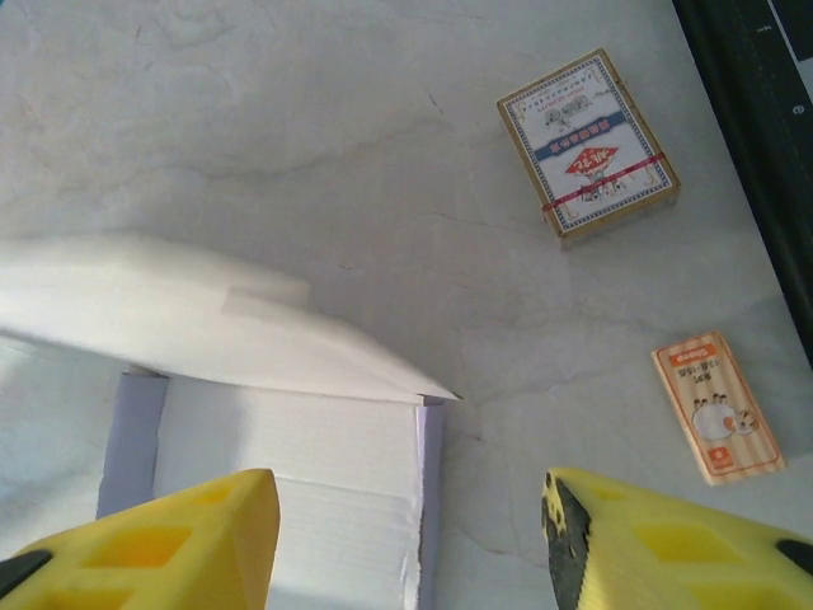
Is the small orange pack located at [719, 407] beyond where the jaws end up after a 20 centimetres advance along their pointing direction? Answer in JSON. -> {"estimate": false}
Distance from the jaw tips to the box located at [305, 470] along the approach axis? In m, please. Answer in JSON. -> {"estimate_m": 0.15}
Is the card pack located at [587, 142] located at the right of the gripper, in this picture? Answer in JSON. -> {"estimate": true}
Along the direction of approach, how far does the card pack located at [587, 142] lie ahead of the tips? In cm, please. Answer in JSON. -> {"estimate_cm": 19}
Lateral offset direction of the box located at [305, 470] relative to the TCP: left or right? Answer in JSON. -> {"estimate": "left"}
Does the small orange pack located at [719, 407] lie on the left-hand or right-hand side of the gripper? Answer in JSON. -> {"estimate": "right"}
